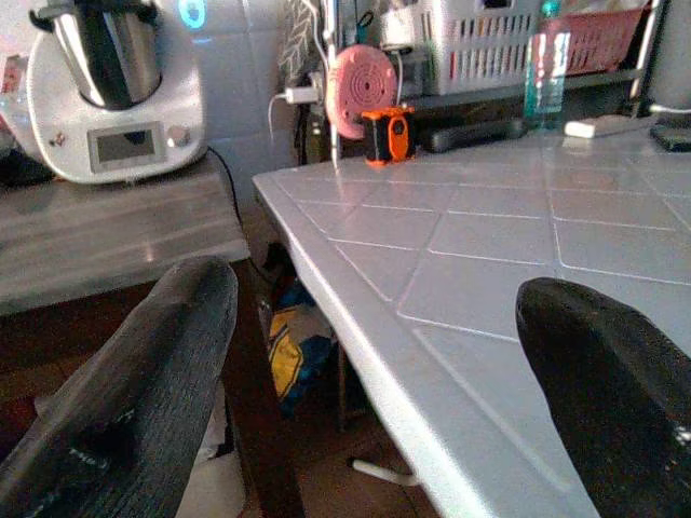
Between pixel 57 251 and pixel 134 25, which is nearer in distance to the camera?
pixel 57 251

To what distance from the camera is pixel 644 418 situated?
62 millimetres

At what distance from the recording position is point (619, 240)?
13.94 inches

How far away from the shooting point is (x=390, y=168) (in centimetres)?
65.7

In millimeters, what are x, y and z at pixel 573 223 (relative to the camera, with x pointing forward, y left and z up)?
(393, -204, 31)

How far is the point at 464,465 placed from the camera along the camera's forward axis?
0.177m

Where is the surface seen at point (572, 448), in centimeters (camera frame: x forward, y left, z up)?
(8.0, -4.2, -3.5)

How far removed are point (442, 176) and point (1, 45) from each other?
0.873 meters

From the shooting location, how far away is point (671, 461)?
0.194 ft

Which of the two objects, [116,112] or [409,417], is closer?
[409,417]

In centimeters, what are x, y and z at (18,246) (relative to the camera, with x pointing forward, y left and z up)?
(49.5, 37.5, 1.3)

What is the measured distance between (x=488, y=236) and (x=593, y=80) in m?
0.720

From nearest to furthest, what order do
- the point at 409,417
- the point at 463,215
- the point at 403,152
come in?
the point at 409,417
the point at 463,215
the point at 403,152

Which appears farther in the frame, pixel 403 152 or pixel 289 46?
pixel 289 46

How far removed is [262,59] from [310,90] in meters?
0.243

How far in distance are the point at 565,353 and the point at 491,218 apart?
365 millimetres

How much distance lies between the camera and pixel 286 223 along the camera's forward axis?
481 millimetres

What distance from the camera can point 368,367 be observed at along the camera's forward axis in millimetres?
254

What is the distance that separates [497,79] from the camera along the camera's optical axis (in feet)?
2.677

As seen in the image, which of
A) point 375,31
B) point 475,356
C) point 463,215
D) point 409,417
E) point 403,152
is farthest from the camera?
point 375,31

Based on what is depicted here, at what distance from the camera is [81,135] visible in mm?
702

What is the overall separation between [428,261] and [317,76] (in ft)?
1.930

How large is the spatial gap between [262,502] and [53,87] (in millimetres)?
734
